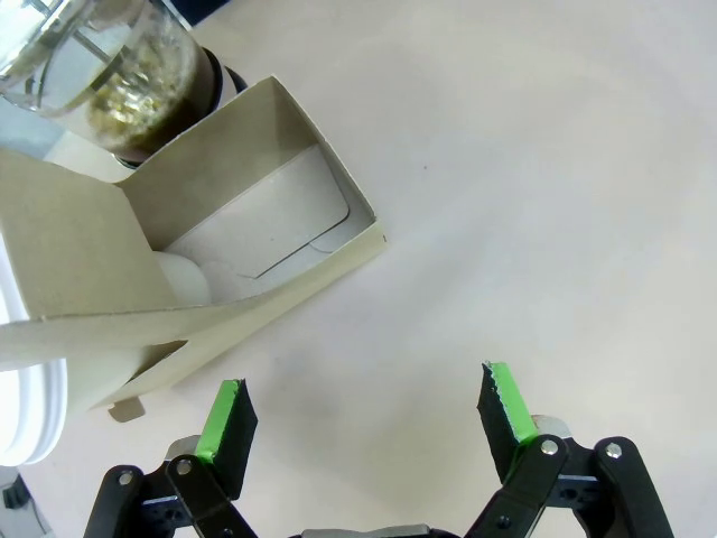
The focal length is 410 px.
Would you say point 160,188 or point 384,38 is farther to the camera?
point 384,38

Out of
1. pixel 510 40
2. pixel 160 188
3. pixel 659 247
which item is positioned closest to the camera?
pixel 160 188

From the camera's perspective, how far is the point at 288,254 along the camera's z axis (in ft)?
0.82

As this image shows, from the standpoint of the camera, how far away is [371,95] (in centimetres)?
25.4

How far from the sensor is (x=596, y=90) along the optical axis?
236 mm

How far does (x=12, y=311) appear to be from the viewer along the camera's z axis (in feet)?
0.24

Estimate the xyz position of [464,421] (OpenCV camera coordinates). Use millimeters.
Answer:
(64, 89, 230)

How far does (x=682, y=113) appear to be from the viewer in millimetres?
226

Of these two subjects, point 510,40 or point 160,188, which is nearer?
point 160,188

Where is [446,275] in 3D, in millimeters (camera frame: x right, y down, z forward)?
(53, 0, 239)

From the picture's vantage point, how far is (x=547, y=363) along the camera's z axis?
227 mm

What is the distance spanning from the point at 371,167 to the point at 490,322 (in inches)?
4.73

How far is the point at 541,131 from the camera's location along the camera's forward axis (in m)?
0.24

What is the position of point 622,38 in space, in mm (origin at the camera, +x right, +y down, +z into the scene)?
(212, -190, 236)

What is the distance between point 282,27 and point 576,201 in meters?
0.25

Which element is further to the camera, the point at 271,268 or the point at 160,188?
the point at 271,268

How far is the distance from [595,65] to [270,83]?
23.7 centimetres

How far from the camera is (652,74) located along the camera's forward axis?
23.1 cm

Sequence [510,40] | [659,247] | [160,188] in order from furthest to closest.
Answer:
[510,40] > [659,247] > [160,188]

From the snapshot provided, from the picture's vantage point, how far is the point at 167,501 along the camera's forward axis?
0.270ft

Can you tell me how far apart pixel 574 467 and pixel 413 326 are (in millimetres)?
153

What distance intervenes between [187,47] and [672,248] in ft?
1.09

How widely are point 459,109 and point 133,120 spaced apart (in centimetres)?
19.9
